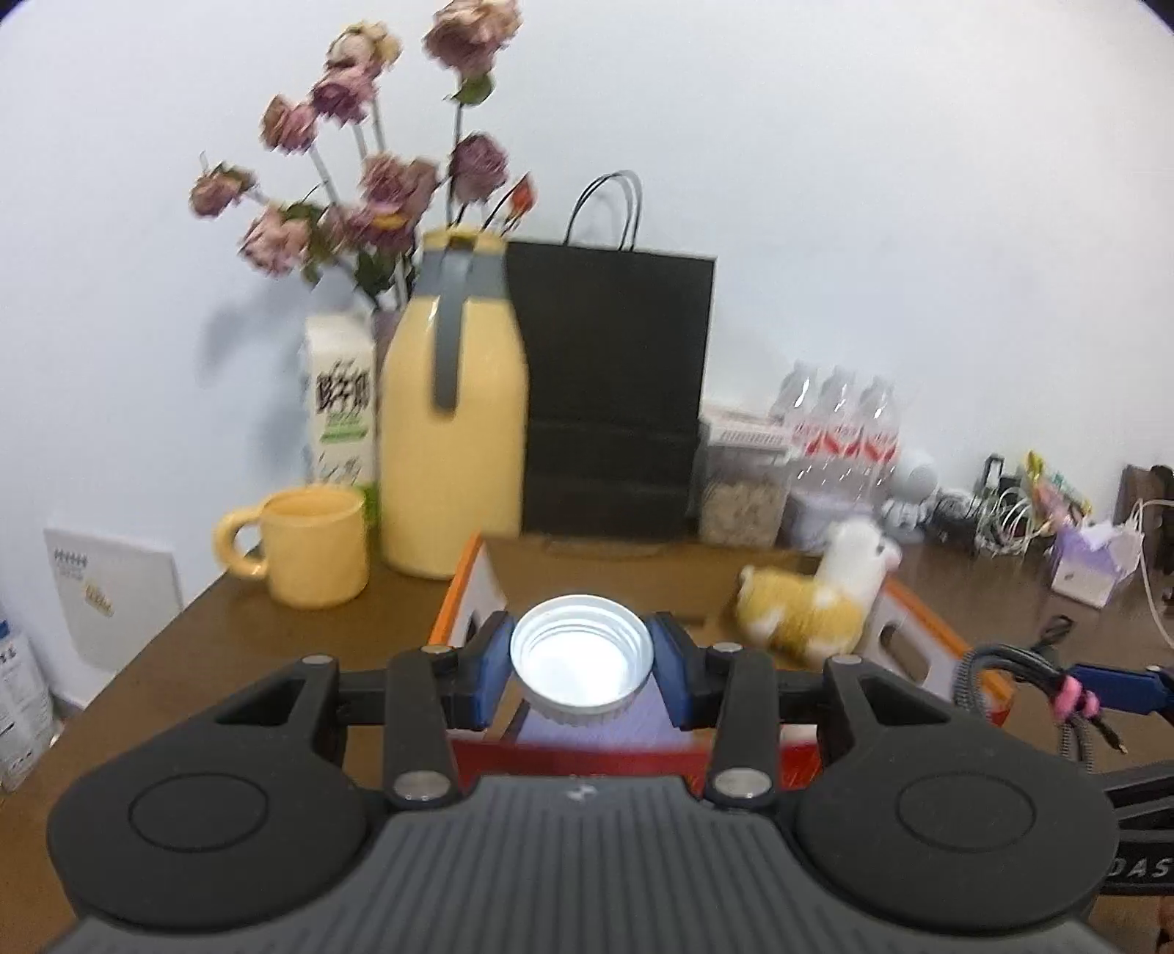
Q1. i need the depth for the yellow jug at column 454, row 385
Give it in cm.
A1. It's about 42.1 cm away.

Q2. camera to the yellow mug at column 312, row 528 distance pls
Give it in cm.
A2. I'd estimate 39.3 cm.

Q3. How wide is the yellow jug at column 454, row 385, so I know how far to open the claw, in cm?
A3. It measures about 13.2 cm.

